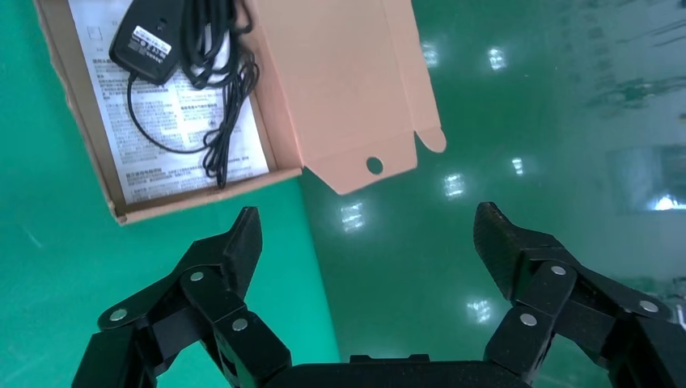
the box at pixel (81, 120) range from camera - 305 mm
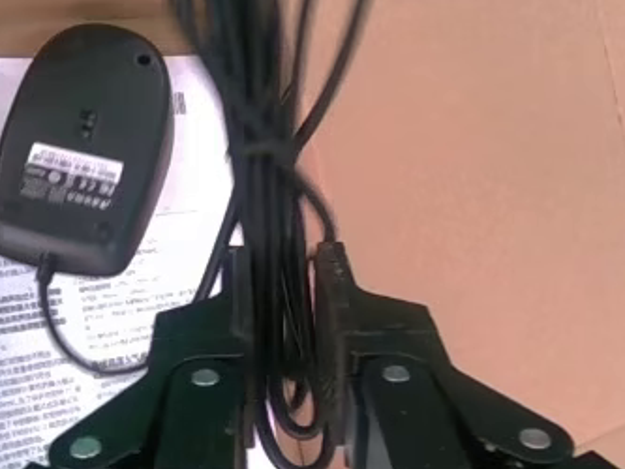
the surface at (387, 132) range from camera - 343 mm
